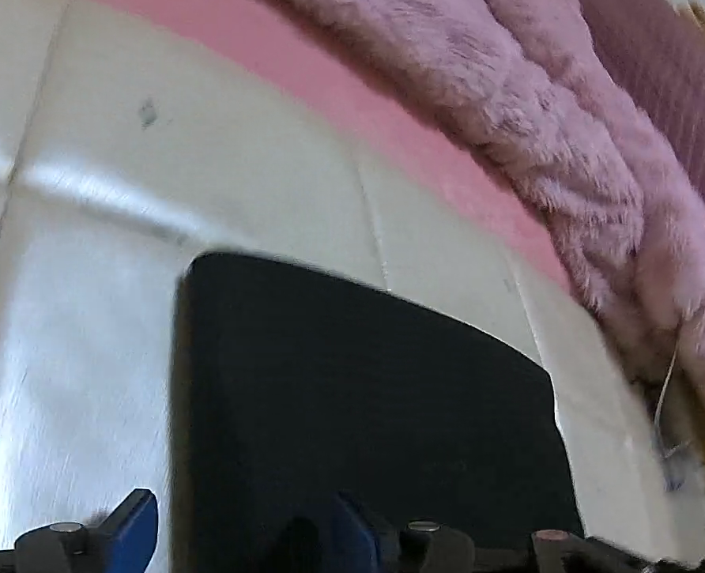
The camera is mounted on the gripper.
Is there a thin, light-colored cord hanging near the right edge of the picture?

Yes, there is.

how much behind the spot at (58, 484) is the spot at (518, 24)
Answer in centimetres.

approximately 81 cm

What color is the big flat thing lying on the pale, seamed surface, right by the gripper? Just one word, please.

Black

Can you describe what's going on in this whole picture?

A flat black item with rounded corners lies on a shiny, pale surface marked with seams. Fluffy pink fabric is bunched up along the upper right, beside a flat pink strip. Dark gripper parts with some blue on them poke in along the bottom edge.

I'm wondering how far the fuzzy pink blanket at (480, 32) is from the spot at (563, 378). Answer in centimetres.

approximately 30 cm

